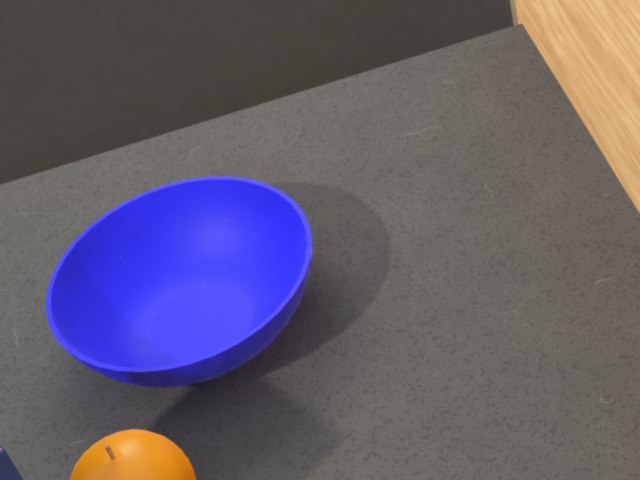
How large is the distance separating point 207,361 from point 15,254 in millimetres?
252

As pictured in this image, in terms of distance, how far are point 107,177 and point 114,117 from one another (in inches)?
6.22

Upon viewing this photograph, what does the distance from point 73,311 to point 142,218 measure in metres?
0.08

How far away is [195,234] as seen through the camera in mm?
842

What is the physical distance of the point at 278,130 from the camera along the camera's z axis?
94.3 cm

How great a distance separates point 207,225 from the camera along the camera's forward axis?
84.1 cm

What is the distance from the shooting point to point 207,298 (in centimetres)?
82.1

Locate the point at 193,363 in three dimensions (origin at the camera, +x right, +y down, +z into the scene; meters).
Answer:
(-0.070, 0.068, 0.711)

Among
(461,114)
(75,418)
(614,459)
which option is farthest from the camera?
(461,114)

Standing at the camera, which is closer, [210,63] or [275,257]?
[275,257]

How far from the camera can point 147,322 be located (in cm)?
81.6

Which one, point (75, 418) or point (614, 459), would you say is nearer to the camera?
point (614, 459)

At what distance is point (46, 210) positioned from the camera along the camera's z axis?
93.6 centimetres

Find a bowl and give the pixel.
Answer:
(182, 281)

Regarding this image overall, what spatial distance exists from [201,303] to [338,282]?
0.09 metres

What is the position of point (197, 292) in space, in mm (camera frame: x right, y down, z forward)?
(-79, 34, 827)

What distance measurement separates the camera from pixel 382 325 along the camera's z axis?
2.537 ft

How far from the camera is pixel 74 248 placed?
81.1 centimetres
